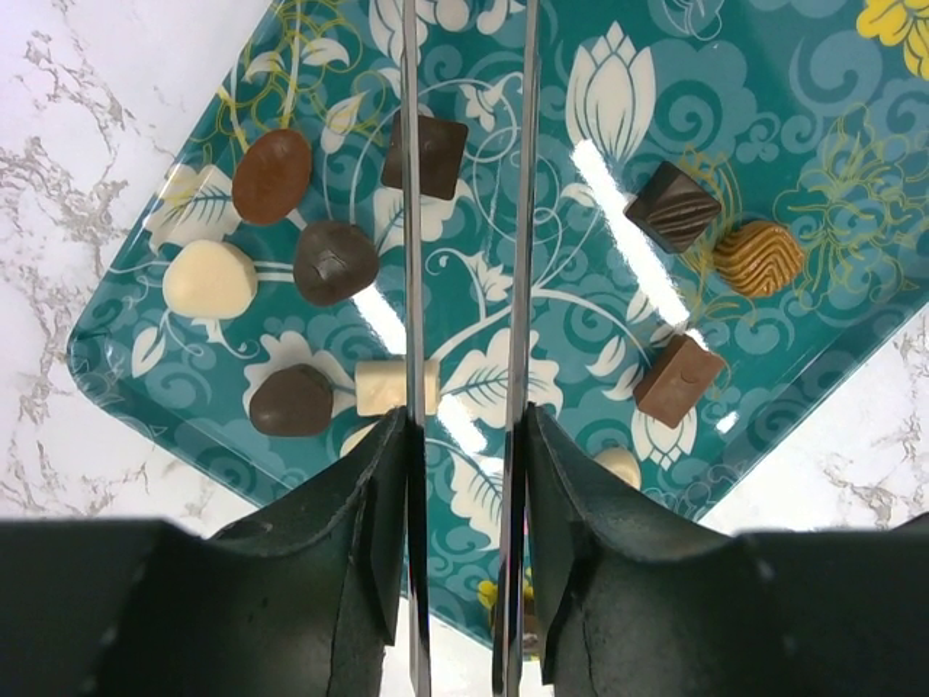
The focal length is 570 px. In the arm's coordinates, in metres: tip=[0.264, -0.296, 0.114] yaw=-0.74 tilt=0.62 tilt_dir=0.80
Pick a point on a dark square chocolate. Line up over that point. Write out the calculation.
Dark square chocolate: pixel (440, 153)
Where the gripper would land: (464, 336)
Offset right in the picture ≈ -0.008 m
Offset up in the picture ≈ 0.073 m
Picture right, in the arm's axes = (cos(yaw), sin(yaw)) = (cos(-0.74), sin(-0.74)) = (0.738, -0.674)
Picture up, in the arm's axes = (-sin(yaw), cos(yaw)) = (0.674, 0.738)
Move = offset right × picture right + offset up × picture up = -0.008 × (0.738, -0.674) + 0.073 × (0.674, 0.738) = (0.043, 0.059) m
Target = tip + move = (0.264, -0.296) + (0.043, 0.059) = (0.307, -0.237) m
Distance to move = √(0.043² + 0.059²) = 0.073 m
Already lined up (within 0.02 m)? 0.073 ≥ 0.02, so no
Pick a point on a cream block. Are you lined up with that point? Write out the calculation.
Cream block: pixel (389, 386)
Where the gripper would land: (464, 336)
Offset right in the picture ≈ -0.031 m
Offset up in the picture ≈ -0.018 m
Picture right, in the arm's axes = (cos(yaw), sin(yaw)) = (cos(-0.74), sin(-0.74)) = (0.738, -0.674)
Picture up, in the arm's axes = (-sin(yaw), cos(yaw)) = (0.674, 0.738)
Move = offset right × picture right + offset up × picture up = -0.031 × (0.738, -0.674) + (-0.018) × (0.674, 0.738) = (-0.035, 0.008) m
Target = tip + move = (0.264, -0.296) + (-0.035, 0.008) = (0.229, -0.288) m
Distance to move = √((-0.035)² + 0.008²) = 0.036 m
Lined up (within 0.02 m)? 0.036 ≥ 0.02, so no
